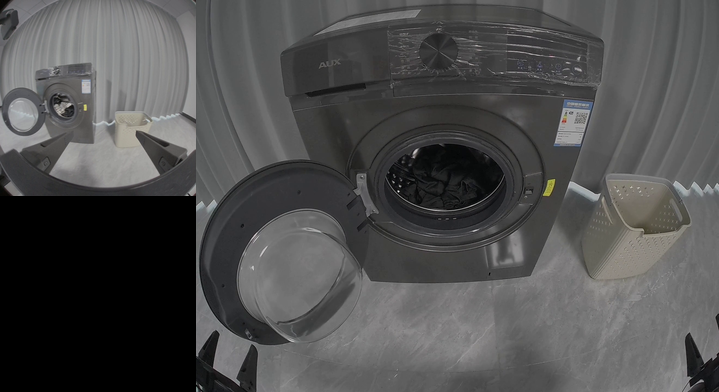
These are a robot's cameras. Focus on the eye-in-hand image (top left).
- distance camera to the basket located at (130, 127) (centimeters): 52
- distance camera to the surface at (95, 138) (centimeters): 78
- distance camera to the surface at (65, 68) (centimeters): 48
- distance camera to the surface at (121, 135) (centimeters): 56
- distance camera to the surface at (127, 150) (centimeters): 56
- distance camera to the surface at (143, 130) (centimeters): 52
